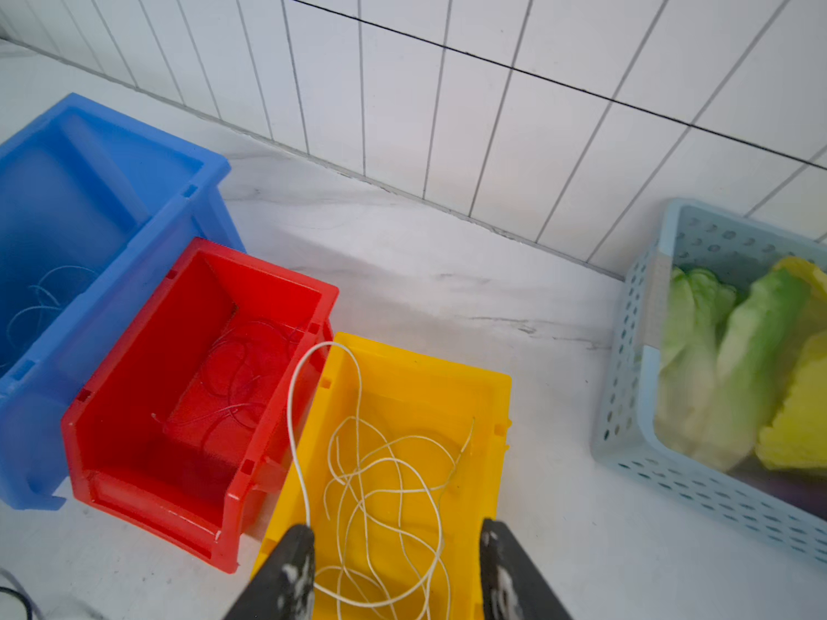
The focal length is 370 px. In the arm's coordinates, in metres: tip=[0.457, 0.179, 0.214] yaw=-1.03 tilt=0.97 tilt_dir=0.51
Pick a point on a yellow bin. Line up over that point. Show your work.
Yellow bin: pixel (443, 401)
Going straight down, the gripper lands at: (384, 549)
Offset right in the picture ≈ 0.041 m
Offset up in the picture ≈ 0.091 m
Picture right, in the arm's axes = (cos(yaw), sin(yaw)) = (cos(-1.03), sin(-1.03)) = (0.515, -0.857)
Picture up, in the arm's axes = (-sin(yaw), cos(yaw)) = (0.857, 0.515)
Move = offset right · picture right + offset up · picture up = 0.041 · (0.515, -0.857) + 0.091 · (0.857, 0.515) = (0.099, 0.012) m
Target = tip + move = (0.457, 0.179) + (0.099, 0.012) = (0.556, 0.191) m
Distance to move = √(0.099² + 0.012²) = 0.100 m
Lined up before the move (within 0.02 m)? 0.100 ≥ 0.02, so no
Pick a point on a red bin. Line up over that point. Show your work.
Red bin: pixel (175, 421)
Going straight down, the gripper lands at: (384, 549)
Offset right in the picture ≈ -0.170 m
Offset up in the picture ≈ 0.081 m
Picture right, in the arm's axes = (cos(yaw), sin(yaw)) = (cos(-1.03), sin(-1.03)) = (0.515, -0.857)
Picture up, in the arm's axes = (-sin(yaw), cos(yaw)) = (0.857, 0.515)
Move = offset right · picture right + offset up · picture up = -0.170 · (0.515, -0.857) + 0.081 · (0.857, 0.515) = (-0.018, 0.187) m
Target = tip + move = (0.457, 0.179) + (-0.018, 0.187) = (0.439, 0.366) m
Distance to move = √((-0.018)² + 0.187²) = 0.188 m
Lined up before the move (within 0.02 m)? 0.188 ≥ 0.02, so no
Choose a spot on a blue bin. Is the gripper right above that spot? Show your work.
Blue bin: pixel (27, 260)
Going straight down, the gripper lands at: (384, 549)
Offset right in the picture ≈ -0.296 m
Offset up in the picture ≈ 0.187 m
Picture right, in the arm's axes = (cos(yaw), sin(yaw)) = (cos(-1.03), sin(-1.03)) = (0.515, -0.857)
Picture up, in the arm's axes = (-sin(yaw), cos(yaw)) = (0.857, 0.515)
Move = offset right · picture right + offset up · picture up = -0.296 · (0.515, -0.857) + 0.187 · (0.857, 0.515) = (0.008, 0.350) m
Target = tip + move = (0.457, 0.179) + (0.008, 0.350) = (0.465, 0.529) m
Distance to move = √(0.008² + 0.350²) = 0.350 m
Lined up (within 0.02 m)? 0.350 ≥ 0.02, so no
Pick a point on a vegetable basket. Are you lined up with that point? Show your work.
Vegetable basket: pixel (705, 238)
Going straight down, the gripper lands at: (384, 549)
Offset right in the picture ≈ 0.262 m
Offset up in the picture ≈ 0.216 m
Picture right, in the arm's axes = (cos(yaw), sin(yaw)) = (cos(-1.03), sin(-1.03)) = (0.515, -0.857)
Picture up, in the arm's axes = (-sin(yaw), cos(yaw)) = (0.857, 0.515)
Move = offset right · picture right + offset up · picture up = 0.262 · (0.515, -0.857) + 0.216 · (0.857, 0.515) = (0.320, -0.113) m
Target = tip + move = (0.457, 0.179) + (0.320, -0.113) = (0.777, 0.066) m
Distance to move = √(0.320² + (-0.113)²) = 0.339 m
Lined up (within 0.02 m)? 0.339 ≥ 0.02, so no
